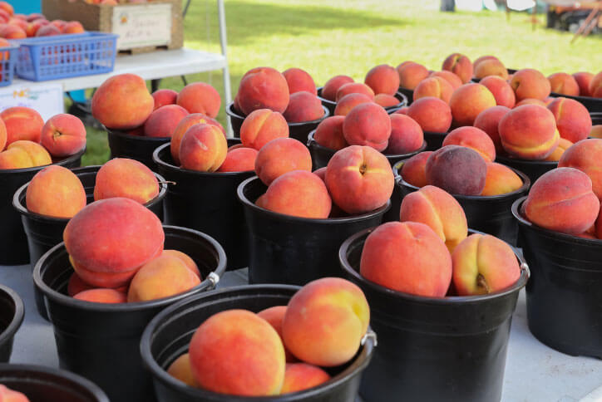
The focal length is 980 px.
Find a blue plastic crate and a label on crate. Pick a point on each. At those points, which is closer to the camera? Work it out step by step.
Blue plastic crate: pixel (66, 56), depth ≈ 217.1 cm
Label on crate: pixel (142, 26), depth ≈ 256.7 cm
Compare the depths: 217.1 < 256.7
Closer: blue plastic crate
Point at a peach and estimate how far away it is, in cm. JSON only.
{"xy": [112, 241], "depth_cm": 91.9}
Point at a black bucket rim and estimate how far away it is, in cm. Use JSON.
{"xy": [131, 306], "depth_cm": 86.6}
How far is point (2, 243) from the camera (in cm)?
118.2
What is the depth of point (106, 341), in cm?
88.7
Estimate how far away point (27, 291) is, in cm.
112.1
